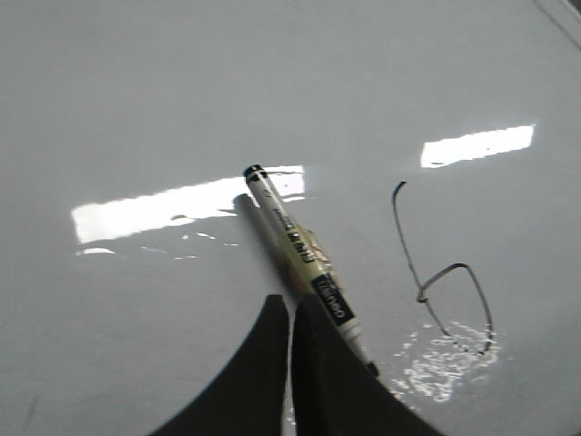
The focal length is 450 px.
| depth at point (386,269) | 30.3 cm |
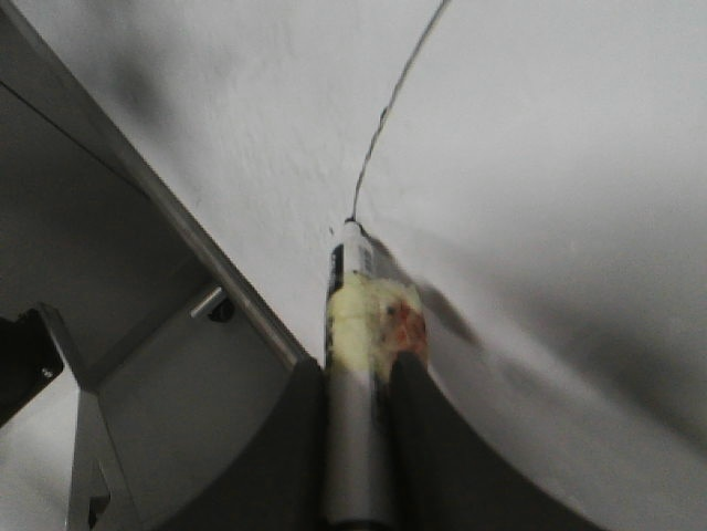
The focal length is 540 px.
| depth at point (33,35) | 56.0 cm |
